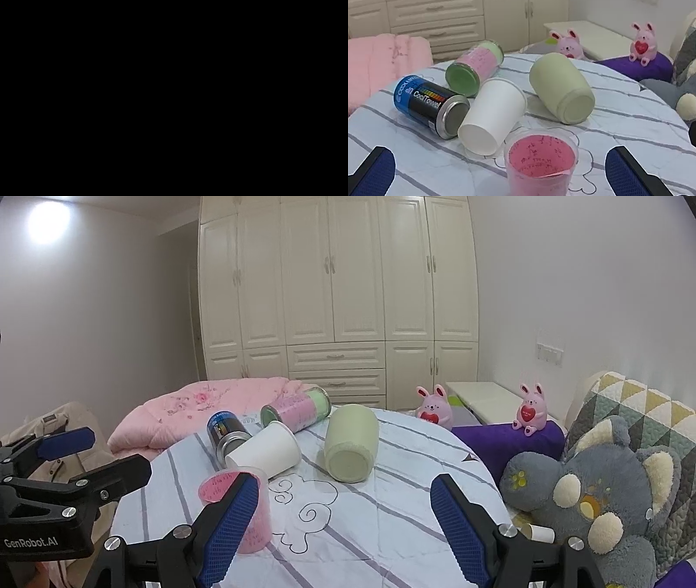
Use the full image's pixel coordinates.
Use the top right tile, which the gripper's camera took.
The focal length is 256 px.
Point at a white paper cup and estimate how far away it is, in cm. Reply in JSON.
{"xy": [494, 115], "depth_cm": 29.6}
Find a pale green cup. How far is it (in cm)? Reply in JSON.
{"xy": [562, 95], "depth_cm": 33.4}
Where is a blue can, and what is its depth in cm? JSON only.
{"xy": [432, 105], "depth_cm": 32.2}
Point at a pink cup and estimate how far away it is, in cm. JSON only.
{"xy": [540, 182], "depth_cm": 18.5}
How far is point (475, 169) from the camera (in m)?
0.282
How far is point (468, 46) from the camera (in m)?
2.141
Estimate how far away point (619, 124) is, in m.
0.338
